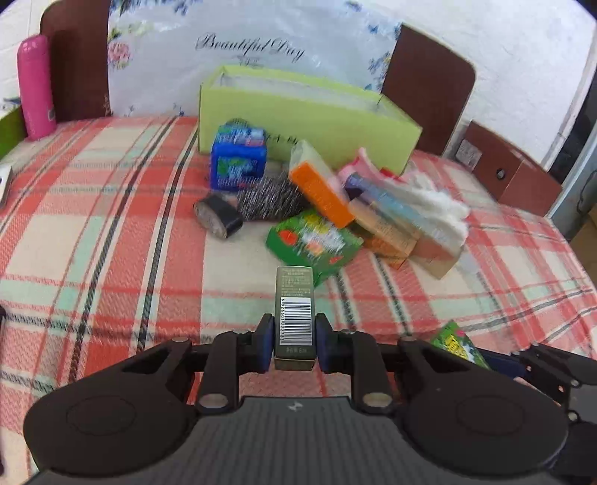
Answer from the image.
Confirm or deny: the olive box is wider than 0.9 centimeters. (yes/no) Yes
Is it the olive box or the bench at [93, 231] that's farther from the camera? It would be the bench.
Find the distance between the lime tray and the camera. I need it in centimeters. Roughly 29.0 centimeters.
